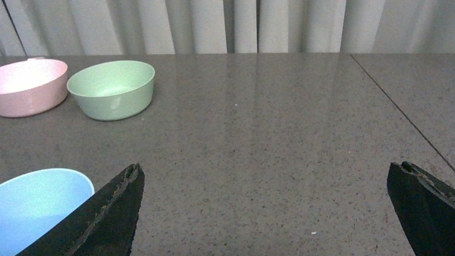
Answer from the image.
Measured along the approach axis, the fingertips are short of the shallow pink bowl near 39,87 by 11.4in.
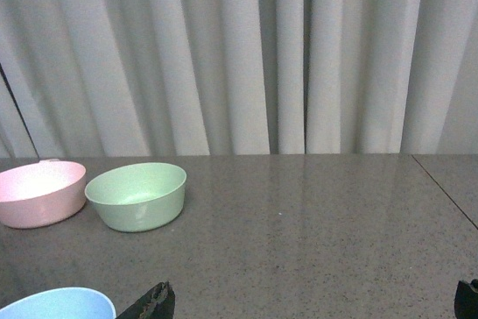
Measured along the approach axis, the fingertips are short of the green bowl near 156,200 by 10.6in.
